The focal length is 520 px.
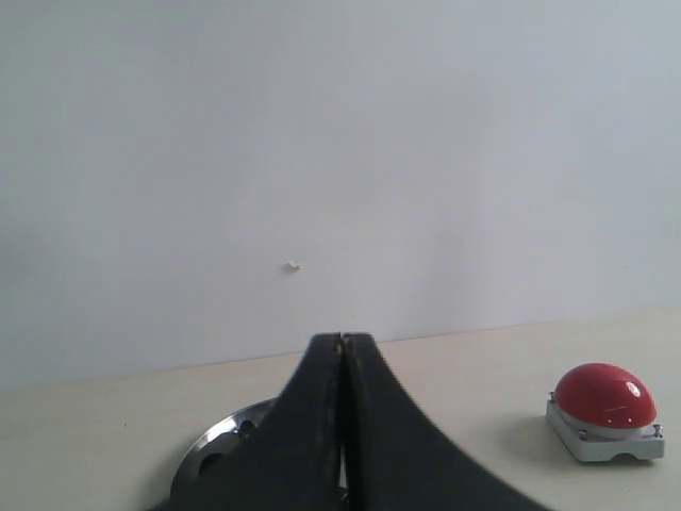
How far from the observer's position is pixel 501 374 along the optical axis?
672mm

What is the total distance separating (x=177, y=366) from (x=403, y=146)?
41.3 cm

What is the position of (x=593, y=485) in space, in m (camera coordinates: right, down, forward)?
(0.227, 0.227, 0.472)

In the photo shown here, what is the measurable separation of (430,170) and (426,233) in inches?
3.51

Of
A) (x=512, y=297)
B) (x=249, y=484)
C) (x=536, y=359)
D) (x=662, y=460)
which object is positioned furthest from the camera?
(x=512, y=297)

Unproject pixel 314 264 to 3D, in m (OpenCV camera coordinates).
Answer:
(-0.033, 0.044, 0.703)

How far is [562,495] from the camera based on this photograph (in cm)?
46.1

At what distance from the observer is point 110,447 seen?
0.520 m

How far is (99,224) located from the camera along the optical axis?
615 millimetres

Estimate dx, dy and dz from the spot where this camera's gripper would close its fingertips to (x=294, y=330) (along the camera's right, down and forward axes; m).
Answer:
(-0.063, 0.103, 0.598)

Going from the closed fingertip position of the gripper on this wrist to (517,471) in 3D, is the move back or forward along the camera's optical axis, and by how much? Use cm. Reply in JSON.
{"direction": "forward", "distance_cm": 37.2}

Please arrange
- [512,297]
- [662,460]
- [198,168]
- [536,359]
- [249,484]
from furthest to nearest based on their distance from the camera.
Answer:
[512,297] > [536,359] > [198,168] > [662,460] > [249,484]

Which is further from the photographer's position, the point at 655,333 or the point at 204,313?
the point at 655,333

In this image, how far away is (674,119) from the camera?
2.651ft

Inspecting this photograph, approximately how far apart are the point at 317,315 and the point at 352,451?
63.7 centimetres

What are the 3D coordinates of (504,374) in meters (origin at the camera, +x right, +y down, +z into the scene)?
(0.212, 0.181, 0.672)

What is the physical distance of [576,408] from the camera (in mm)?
517

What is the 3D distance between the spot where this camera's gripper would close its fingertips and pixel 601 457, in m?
0.490

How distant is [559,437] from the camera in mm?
543

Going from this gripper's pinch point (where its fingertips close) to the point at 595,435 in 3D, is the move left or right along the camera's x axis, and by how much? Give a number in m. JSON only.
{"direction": "right", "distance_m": 0.242}

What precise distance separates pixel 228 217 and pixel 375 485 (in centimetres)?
61.1

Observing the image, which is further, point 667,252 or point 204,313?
point 667,252

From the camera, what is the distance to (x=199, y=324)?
26.64 inches

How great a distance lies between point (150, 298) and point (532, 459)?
0.463 m

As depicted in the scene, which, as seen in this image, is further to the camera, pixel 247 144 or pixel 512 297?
pixel 512 297

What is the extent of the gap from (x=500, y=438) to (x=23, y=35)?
0.642 meters

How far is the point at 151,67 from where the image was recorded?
588mm
